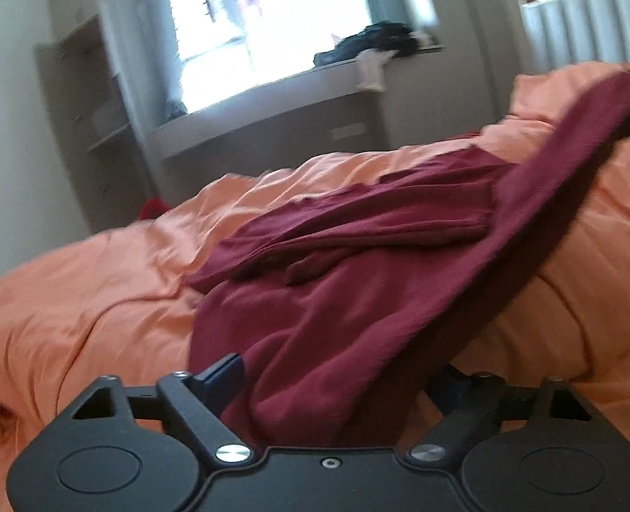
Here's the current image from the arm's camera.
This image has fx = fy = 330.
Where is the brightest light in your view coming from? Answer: The window at the back
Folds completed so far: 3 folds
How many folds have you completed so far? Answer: 3 folds
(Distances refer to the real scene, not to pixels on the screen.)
Please compute the straight-line distance between the spot at (x=229, y=79) and the spot at (x=513, y=148). Round it. Answer: The segment joining the spot at (x=229, y=79) and the spot at (x=513, y=148) has a length of 242 centimetres.
How distant is the spot at (x=134, y=44) from the spot at (x=608, y=323)? Round it. Answer: Straight-line distance, the spot at (x=608, y=323) to the spot at (x=134, y=44): 260 centimetres.
Please compute the straight-line distance between the spot at (x=371, y=255) and the spot at (x=152, y=409). Round it. Answer: Taking depth into account, the spot at (x=371, y=255) and the spot at (x=152, y=409) are 22 centimetres apart.
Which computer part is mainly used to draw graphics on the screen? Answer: The graphics card (GPU)
What distance is the spot at (x=371, y=255) from the camera at? Round it. Answer: The spot at (x=371, y=255) has a depth from the camera of 27 centimetres.
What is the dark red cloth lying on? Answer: It is lying on the orange bedding.
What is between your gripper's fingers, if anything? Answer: Part of a dark red piece of fabric appears to be between the fingers.
